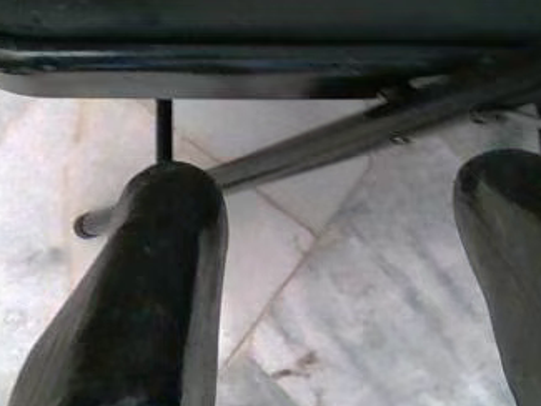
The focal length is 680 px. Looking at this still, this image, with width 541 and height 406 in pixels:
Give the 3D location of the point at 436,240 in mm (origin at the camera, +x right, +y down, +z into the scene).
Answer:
(169, 38, 692)

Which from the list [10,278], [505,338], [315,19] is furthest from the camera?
[10,278]

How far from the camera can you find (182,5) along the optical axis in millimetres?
284

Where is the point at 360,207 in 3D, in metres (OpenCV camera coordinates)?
(0.092, 0.005, 0.692)

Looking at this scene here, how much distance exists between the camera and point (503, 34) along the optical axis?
303 mm

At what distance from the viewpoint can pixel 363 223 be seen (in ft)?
2.265

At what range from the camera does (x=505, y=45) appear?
11.96 inches

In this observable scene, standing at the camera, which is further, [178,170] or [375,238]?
[375,238]

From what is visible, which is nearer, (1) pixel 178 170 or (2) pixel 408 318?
(1) pixel 178 170

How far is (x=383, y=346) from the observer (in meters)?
0.677

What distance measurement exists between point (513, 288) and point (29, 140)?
65.9cm

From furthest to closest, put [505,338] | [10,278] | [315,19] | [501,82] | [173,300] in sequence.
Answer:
[10,278] → [315,19] → [501,82] → [505,338] → [173,300]

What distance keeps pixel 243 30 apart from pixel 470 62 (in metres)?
0.103

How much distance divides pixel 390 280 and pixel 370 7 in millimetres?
431

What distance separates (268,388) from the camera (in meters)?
0.668

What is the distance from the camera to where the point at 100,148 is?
0.681 m

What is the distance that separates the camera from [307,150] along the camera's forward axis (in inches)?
14.39

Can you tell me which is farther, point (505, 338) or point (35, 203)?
point (35, 203)

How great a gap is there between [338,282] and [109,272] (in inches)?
24.53

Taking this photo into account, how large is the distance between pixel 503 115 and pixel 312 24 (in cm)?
8.8

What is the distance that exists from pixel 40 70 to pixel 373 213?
1.506 feet

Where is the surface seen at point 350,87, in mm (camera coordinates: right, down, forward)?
(37, -54, 314)

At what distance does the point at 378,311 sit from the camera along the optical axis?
681 millimetres
